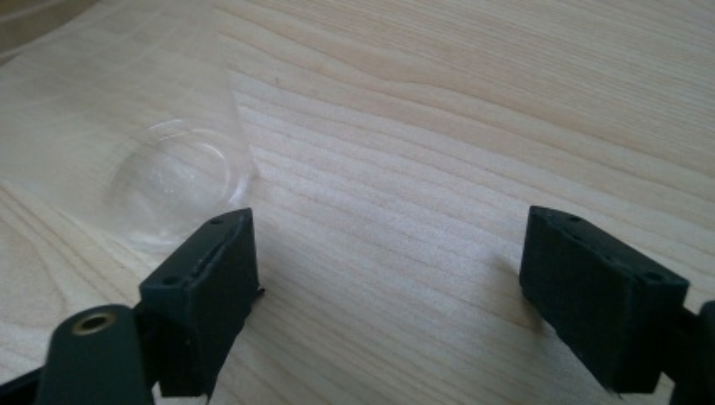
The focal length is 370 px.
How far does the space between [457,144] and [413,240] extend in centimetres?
4.0

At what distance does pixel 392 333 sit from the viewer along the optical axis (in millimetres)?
96

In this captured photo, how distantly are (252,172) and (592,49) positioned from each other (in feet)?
0.481

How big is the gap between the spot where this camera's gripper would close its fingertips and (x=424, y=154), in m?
0.030

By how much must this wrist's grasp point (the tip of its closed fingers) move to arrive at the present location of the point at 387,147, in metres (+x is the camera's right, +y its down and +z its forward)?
(0.002, -0.025, 0.014)

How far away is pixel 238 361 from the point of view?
9.3 cm

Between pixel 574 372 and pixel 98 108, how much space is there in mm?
177

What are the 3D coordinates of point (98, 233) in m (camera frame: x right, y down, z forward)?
(-0.079, 0.010, 0.111)

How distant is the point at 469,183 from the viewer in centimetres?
11.9

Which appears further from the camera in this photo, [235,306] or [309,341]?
[309,341]

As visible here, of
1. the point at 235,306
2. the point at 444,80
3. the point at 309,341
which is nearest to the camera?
the point at 235,306

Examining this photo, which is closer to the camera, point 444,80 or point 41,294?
point 41,294

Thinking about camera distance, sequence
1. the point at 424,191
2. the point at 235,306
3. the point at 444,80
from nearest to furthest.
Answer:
the point at 235,306, the point at 424,191, the point at 444,80

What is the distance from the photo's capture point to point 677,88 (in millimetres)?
140

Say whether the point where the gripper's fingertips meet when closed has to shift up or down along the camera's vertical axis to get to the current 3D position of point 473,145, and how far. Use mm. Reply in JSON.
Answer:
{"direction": "up", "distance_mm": 26}

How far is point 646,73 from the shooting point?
0.474 feet

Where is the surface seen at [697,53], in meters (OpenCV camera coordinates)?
(0.140, -0.061, 0.150)

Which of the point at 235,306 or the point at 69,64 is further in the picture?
the point at 69,64

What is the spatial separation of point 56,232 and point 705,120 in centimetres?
22.3

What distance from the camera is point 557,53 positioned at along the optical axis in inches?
5.94

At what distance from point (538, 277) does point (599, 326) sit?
18mm

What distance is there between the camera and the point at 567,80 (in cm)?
14.3

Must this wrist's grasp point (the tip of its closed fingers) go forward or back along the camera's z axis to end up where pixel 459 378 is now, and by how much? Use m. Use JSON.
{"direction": "back", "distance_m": 0.022}

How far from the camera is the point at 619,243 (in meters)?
0.068

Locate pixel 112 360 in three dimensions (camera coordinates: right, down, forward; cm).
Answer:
(-3.3, 2.1, 4.8)

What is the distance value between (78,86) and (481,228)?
160 mm

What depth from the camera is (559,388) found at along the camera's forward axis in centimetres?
9.0
